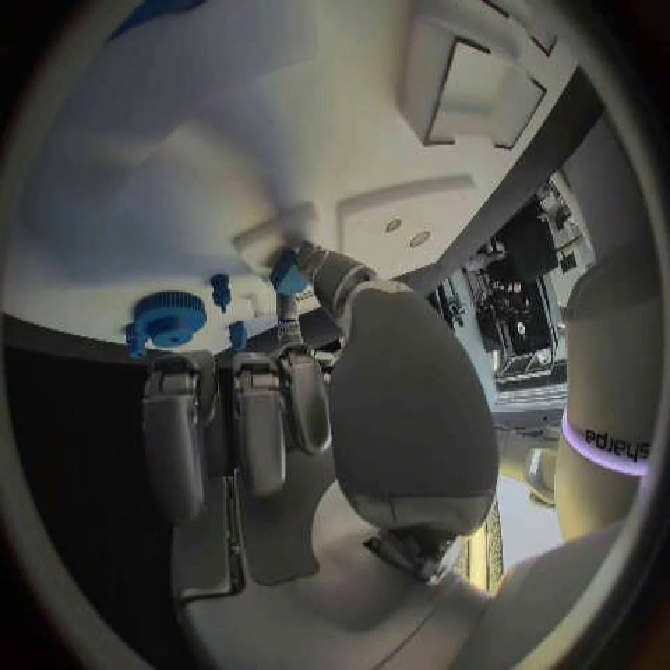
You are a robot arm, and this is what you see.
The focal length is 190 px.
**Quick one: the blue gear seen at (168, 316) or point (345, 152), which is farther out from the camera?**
blue gear seen at (168, 316)

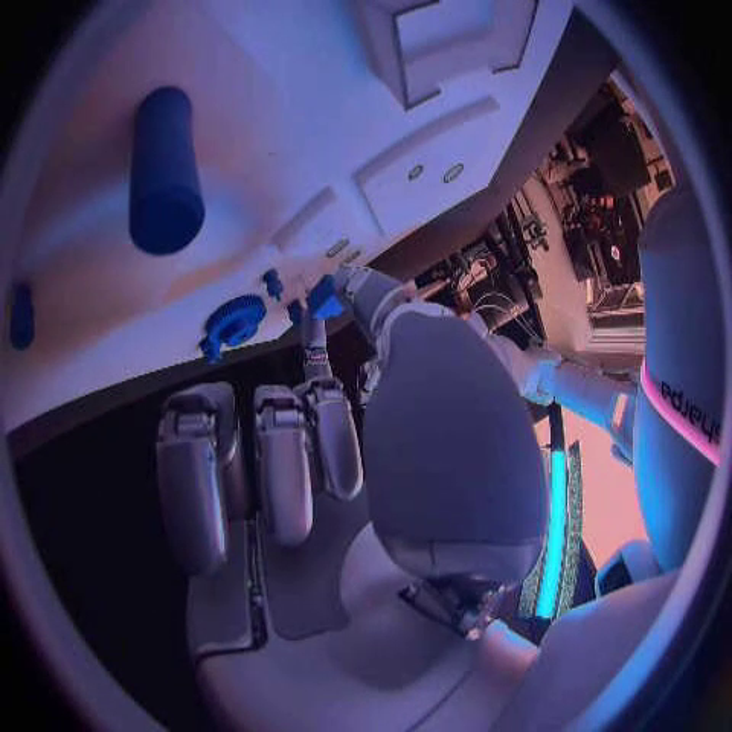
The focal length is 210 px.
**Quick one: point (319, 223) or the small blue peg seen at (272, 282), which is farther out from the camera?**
small blue peg seen at (272, 282)

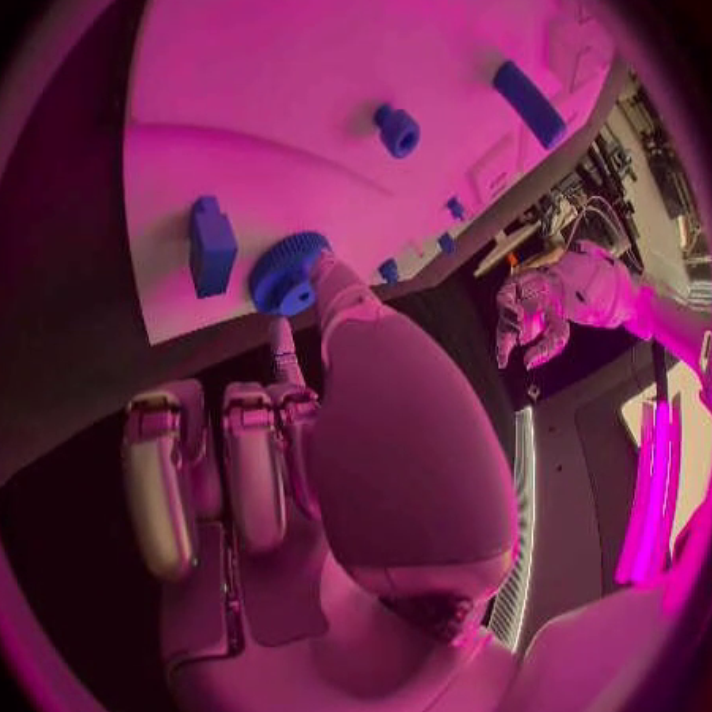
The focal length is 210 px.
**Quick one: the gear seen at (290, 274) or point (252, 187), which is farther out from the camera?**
gear seen at (290, 274)

